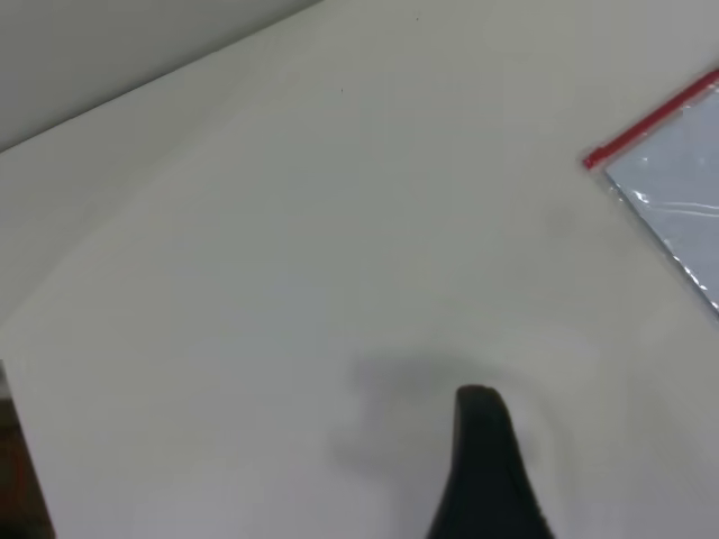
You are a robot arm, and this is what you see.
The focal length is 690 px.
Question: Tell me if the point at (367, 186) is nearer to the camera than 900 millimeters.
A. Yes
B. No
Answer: A

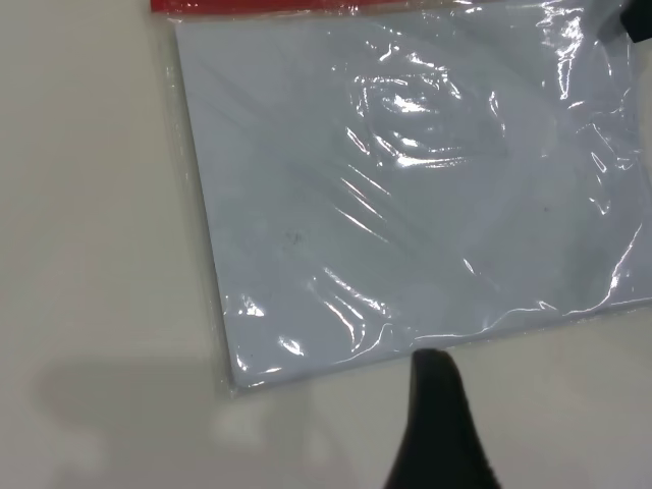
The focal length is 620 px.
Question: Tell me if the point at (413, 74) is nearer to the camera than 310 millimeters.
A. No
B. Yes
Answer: A

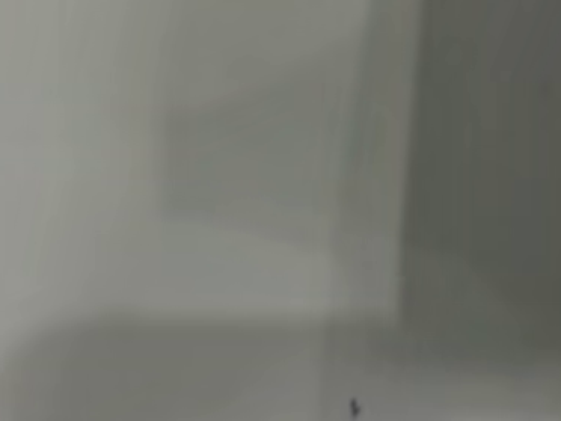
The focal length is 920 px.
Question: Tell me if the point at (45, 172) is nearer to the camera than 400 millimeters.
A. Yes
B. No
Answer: A

